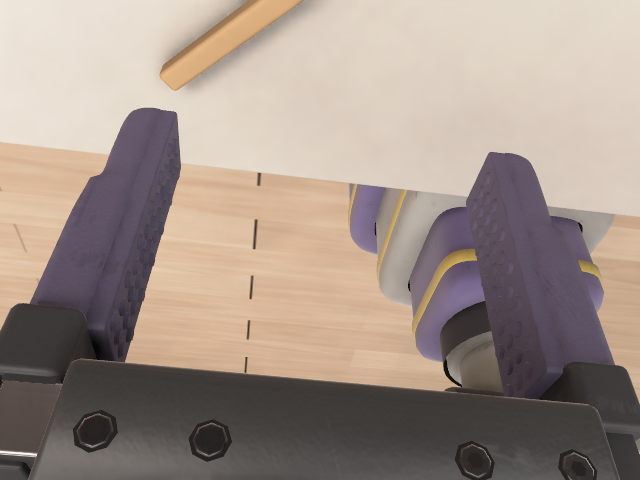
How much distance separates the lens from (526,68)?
9.25 inches

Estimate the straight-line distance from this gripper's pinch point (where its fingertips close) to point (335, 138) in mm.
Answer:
140

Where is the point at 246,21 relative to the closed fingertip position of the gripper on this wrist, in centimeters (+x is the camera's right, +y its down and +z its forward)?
(-3.1, -6.4, 8.3)

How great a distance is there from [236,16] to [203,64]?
0.025 metres

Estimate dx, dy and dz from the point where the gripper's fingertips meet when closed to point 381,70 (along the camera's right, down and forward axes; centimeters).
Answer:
(2.4, -5.4, 10.9)

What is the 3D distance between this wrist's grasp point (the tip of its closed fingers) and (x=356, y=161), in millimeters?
149

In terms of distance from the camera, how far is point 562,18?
0.218 meters

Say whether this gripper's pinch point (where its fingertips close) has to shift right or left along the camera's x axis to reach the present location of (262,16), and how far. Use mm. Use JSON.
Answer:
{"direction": "left", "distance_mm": 24}

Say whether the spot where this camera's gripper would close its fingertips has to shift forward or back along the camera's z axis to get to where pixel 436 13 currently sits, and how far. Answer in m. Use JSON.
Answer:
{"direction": "forward", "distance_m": 0.089}

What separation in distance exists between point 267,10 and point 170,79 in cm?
5.2

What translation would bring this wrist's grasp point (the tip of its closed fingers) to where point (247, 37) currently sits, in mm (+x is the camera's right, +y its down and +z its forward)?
(-31, -60, 88)

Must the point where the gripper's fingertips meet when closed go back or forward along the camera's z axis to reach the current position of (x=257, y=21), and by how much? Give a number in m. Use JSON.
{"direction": "forward", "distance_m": 0.083}

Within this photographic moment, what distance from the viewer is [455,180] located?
28.4cm

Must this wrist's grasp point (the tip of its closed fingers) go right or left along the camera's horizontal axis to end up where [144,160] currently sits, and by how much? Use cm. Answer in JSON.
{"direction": "left", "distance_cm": 3.7}

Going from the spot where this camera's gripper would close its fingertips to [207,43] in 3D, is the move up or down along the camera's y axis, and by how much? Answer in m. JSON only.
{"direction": "up", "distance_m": 0.059}

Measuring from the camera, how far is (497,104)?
0.249 meters

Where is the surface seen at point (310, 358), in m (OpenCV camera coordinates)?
(-0.033, 0.418, 1.965)

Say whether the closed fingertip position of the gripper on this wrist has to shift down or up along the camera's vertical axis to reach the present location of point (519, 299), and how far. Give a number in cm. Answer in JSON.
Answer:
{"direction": "down", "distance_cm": 3.0}

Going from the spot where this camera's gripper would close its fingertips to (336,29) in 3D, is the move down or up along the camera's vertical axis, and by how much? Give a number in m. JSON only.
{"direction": "up", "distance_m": 0.066}
